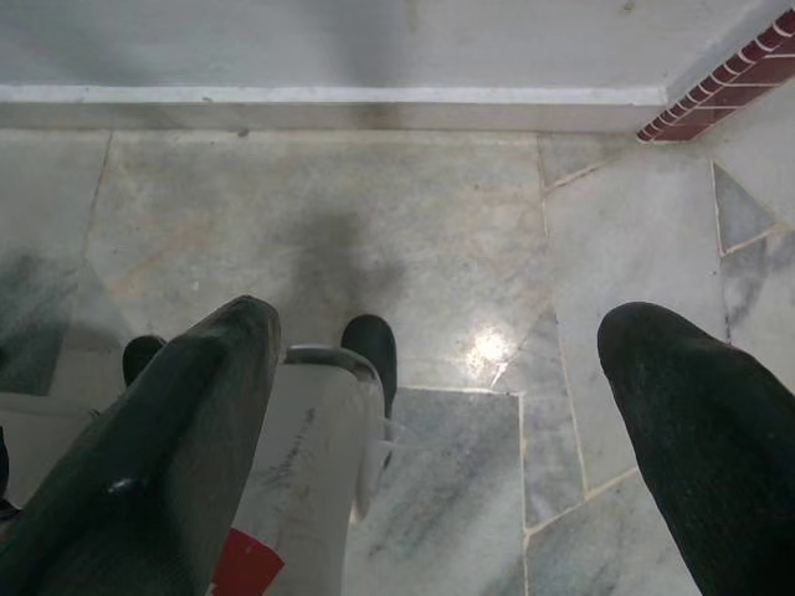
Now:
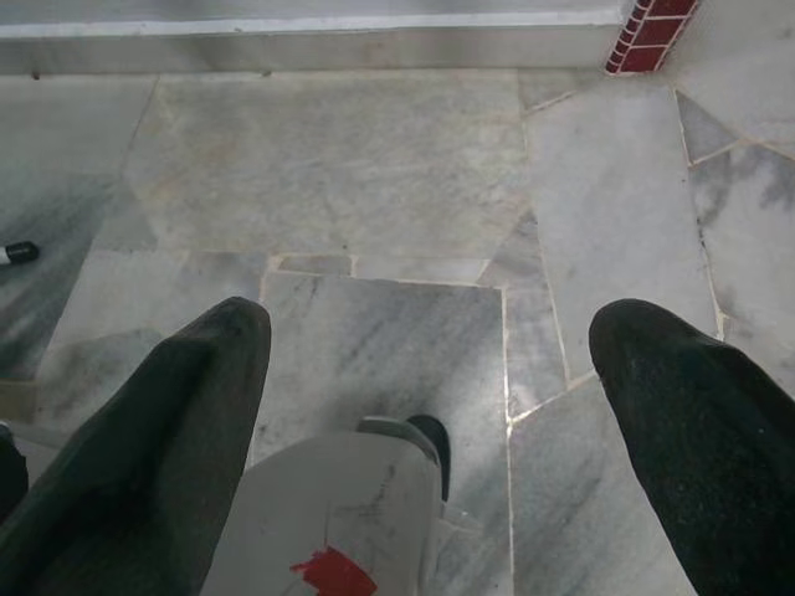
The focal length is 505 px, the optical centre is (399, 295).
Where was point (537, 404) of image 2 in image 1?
[554, 514]
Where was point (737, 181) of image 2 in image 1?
[771, 274]
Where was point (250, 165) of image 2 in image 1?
[234, 250]
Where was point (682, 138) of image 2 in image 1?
[716, 222]
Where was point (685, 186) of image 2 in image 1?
[715, 280]
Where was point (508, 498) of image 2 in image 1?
out of view
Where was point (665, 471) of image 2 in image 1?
on the gripper
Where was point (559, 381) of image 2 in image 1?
[577, 492]
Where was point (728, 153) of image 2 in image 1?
[764, 240]
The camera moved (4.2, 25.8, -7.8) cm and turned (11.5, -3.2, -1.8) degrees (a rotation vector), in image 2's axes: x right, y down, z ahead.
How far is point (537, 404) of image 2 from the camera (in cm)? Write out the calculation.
Match in image 1: (554, 514)
Lens distortion: small
With the camera's turn undone = (554, 514) rotated by (-11.5, 3.2, 1.8) degrees = (597, 660)
Disparity in y = 660 - 404 = 256 px
Pixels from centre = 660 - 295 = 365 px
Depth = (focal length * move down - pixels from centre * move ahead) / disparity = (505 * 25.8 - 365 * (-7.8)) / 256 = (13029 - (-2847)) / 256 = 15876 / 256 = 62.0 cm
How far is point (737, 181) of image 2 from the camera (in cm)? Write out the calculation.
Match in image 1: (771, 274)
Lens distortion: small
With the camera's turn undone = (771, 274) rotated by (-11.5, 3.2, 1.8) degrees = (821, 390)
Disparity in y = 390 - 181 = 209 px
Pixels from centre = 390 - 295 = 95 px
Depth = (focal length * move down - pixels from centre * move ahead) / disparity = (505 * 25.8 - 95 * (-7.8)) / 209 = (13029 - (-741)) / 209 = 13770 / 209 = 65.9 cm
